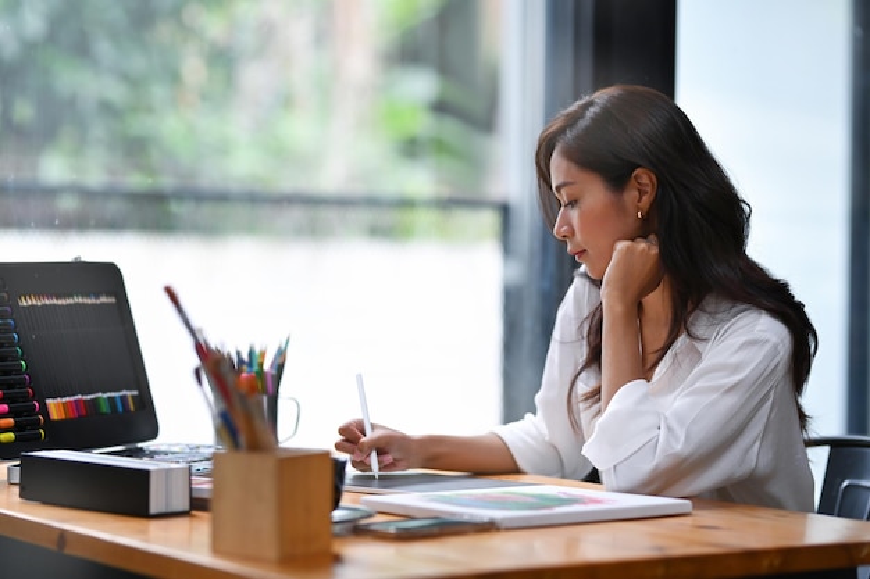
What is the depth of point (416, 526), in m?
2.288
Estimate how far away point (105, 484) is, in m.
2.425
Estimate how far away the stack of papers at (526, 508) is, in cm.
244.3
